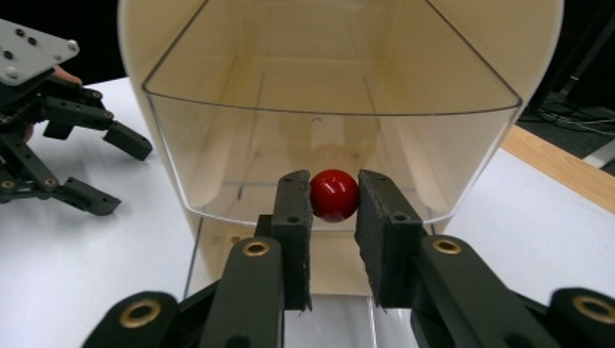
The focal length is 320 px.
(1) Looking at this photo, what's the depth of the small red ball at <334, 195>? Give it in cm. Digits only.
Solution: 9.6
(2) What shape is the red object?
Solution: The red object is round, like a ball.
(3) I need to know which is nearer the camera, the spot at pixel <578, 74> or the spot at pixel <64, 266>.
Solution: spot at pixel <64, 266>
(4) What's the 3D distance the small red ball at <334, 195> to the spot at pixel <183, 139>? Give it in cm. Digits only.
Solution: 5.6
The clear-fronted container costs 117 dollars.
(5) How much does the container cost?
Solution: The container costs 117 dollars.
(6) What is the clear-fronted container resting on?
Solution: A white surface.
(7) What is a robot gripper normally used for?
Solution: It is used for grasping and moving objects.
